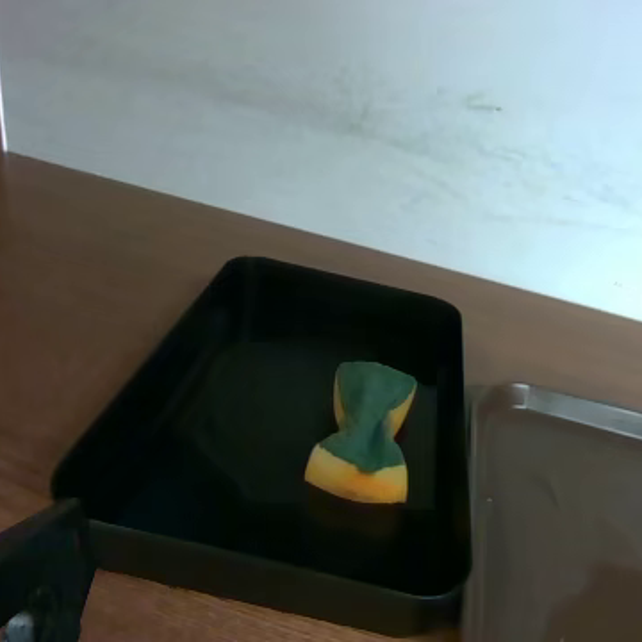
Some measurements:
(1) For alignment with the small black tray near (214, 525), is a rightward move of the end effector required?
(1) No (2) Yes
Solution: (1)
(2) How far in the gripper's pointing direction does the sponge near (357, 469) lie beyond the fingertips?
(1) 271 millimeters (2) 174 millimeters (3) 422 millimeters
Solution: (2)
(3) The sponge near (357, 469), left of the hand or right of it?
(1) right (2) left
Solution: (2)
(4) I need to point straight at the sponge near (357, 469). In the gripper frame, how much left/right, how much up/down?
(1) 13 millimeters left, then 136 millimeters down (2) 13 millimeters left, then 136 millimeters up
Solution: (1)
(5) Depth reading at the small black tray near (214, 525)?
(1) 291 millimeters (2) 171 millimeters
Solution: (1)
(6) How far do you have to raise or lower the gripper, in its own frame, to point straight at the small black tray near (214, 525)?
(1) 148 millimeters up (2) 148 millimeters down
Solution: (2)
